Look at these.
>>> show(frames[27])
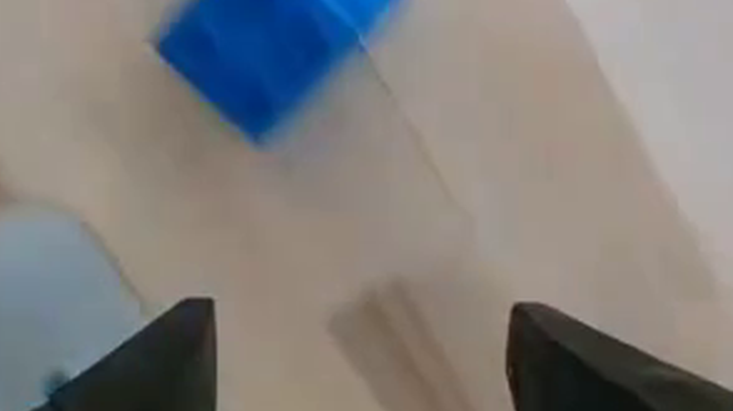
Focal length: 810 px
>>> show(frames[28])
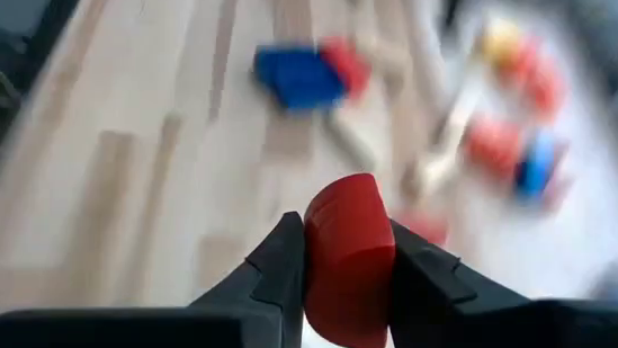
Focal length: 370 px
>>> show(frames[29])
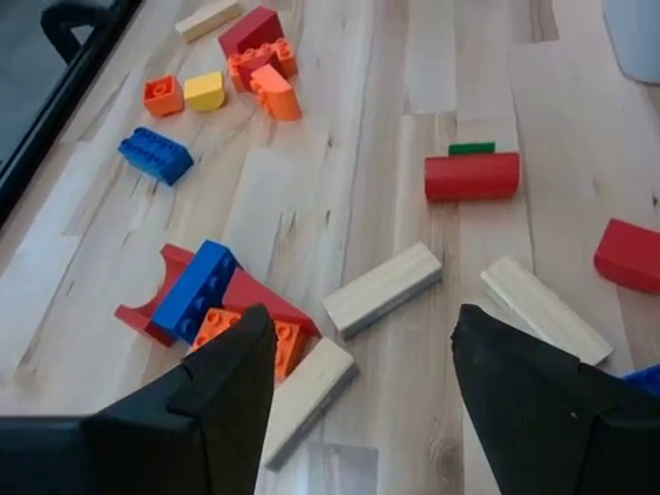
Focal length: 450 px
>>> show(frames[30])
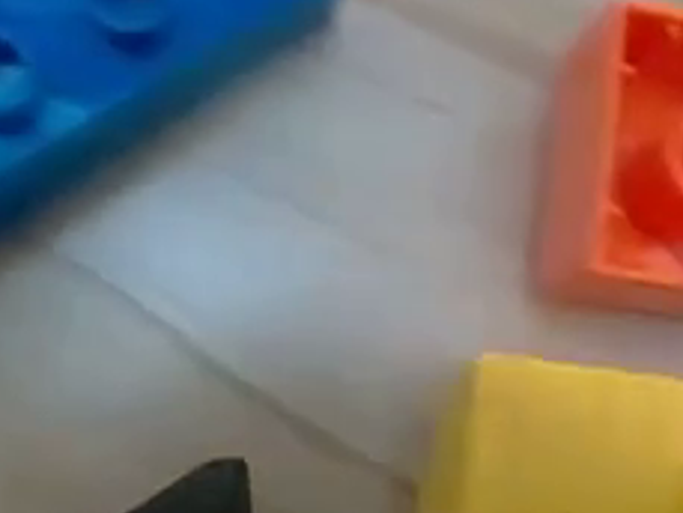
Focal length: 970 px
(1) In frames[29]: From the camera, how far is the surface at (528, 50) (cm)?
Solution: It's 39.0 centimeters away.
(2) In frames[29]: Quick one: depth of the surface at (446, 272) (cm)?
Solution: Around 28.9 centimeters.
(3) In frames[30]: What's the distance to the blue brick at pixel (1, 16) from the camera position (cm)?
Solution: 10.5 centimeters or so.
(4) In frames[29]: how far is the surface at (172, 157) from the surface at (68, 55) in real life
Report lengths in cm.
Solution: Around 34.6 centimeters, point to point.
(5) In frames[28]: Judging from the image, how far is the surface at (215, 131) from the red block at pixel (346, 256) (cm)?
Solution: The distance is about 26.2 centimeters.
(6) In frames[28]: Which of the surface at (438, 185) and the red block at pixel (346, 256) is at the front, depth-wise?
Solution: That's the red block at pixel (346, 256).
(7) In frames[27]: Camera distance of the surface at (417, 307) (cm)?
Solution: Approximately 20.3 centimeters.
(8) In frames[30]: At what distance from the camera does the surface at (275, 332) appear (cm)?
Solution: Close to 12.3 centimeters.
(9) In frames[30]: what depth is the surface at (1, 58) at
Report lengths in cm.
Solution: Estimated at 10.5 centimeters.
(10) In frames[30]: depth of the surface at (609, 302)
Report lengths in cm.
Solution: Around 12.3 centimeters.
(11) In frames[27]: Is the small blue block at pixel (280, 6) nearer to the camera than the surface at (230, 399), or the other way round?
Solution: The small blue block at pixel (280, 6) is closer to the camera.
